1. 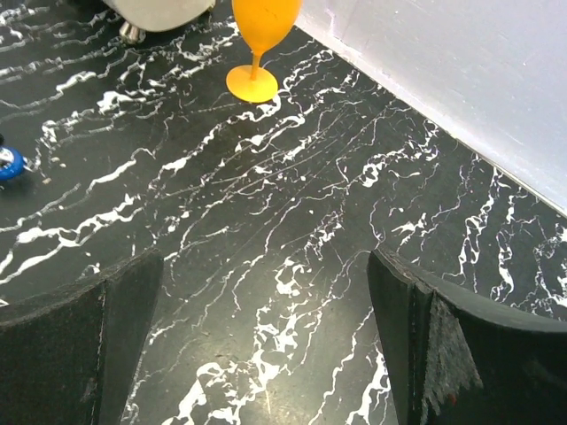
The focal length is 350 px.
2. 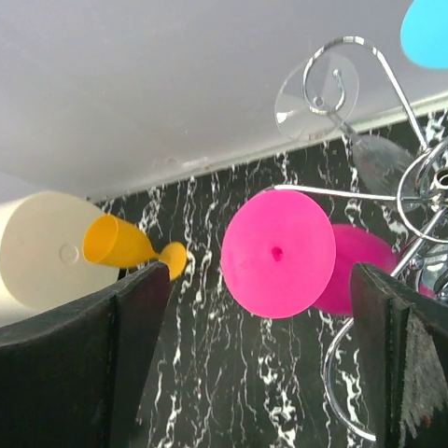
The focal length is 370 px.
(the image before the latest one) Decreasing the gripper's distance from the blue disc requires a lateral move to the left.
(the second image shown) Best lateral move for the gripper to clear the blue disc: left.
